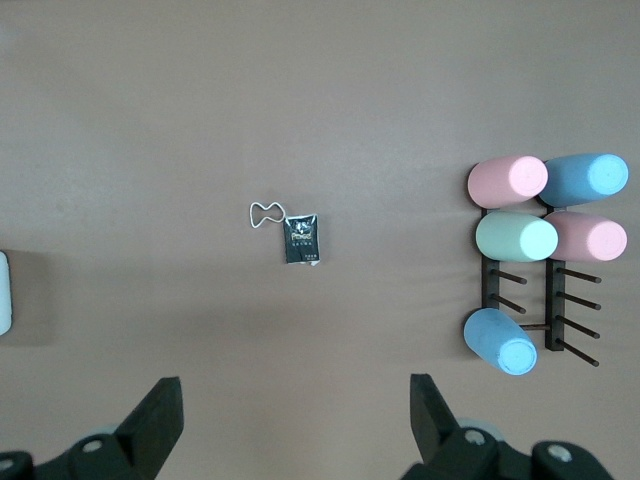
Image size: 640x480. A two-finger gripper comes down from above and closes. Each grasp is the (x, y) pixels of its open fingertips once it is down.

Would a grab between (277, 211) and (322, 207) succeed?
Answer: No

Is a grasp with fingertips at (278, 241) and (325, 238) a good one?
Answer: Yes

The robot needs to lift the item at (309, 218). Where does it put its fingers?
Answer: [[279, 241], [324, 238]]

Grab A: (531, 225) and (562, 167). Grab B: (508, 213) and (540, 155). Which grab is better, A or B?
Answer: B

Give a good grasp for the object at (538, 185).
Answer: [[506, 148], [513, 210]]

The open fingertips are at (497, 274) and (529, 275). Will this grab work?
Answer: Yes

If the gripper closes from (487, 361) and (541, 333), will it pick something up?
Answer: No

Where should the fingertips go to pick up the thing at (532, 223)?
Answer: [[523, 269], [527, 206]]

